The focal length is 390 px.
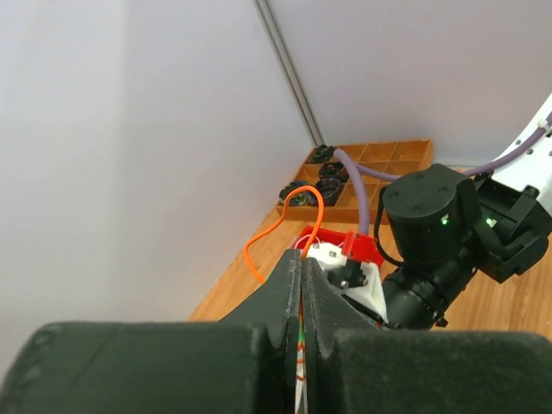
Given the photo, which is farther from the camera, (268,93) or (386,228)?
(268,93)

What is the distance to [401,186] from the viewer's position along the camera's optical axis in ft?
1.032

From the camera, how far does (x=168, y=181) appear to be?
2.724ft

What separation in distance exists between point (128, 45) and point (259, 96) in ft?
1.186

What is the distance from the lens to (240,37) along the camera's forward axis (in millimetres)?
944

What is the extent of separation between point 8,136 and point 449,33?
32.76 inches

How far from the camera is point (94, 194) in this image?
2.353 feet

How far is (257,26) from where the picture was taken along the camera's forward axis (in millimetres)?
981

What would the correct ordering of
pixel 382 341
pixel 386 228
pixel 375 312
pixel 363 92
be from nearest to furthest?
pixel 382 341 → pixel 375 312 → pixel 386 228 → pixel 363 92

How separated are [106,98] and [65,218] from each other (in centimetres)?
22.5

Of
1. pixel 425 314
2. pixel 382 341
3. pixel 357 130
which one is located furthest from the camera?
pixel 357 130

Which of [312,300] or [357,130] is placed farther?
[357,130]

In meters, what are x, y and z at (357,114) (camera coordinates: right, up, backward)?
(0.225, 0.255, -1.053)

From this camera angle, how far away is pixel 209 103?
0.894 meters

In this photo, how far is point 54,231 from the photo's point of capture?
673mm

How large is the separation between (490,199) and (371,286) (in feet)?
0.524

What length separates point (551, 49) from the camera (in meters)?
0.702

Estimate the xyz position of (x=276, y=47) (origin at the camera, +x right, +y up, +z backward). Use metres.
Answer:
(0.004, 0.421, -1.025)

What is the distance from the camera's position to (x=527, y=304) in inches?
23.39

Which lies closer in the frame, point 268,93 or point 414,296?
point 414,296

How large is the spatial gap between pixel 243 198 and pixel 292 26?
1.488ft

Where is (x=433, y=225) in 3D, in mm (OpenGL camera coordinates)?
(119, -14, -282)

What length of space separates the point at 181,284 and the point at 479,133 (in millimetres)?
783
